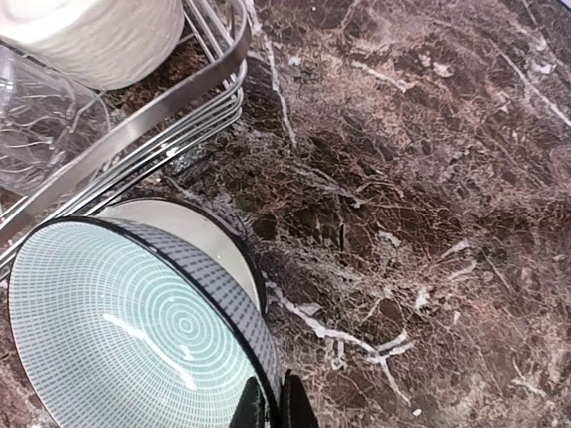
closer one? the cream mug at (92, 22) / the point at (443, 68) The cream mug at (92, 22).
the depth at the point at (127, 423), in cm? I'd estimate 11.4 cm.
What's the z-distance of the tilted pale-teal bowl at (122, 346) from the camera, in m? The depth is 0.127 m.
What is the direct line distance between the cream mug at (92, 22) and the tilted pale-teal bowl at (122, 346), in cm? 14.7 cm
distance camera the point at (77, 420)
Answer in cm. I'd estimate 10.6 cm.
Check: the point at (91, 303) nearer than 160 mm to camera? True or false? True.
